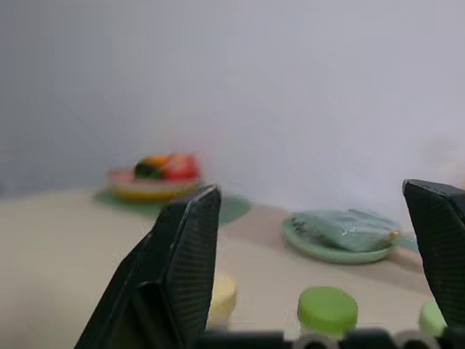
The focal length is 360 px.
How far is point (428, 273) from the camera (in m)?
0.09
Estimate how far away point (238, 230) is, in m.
0.62
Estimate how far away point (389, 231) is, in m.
0.51
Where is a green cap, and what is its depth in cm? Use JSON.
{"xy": [327, 308], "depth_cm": 20.3}
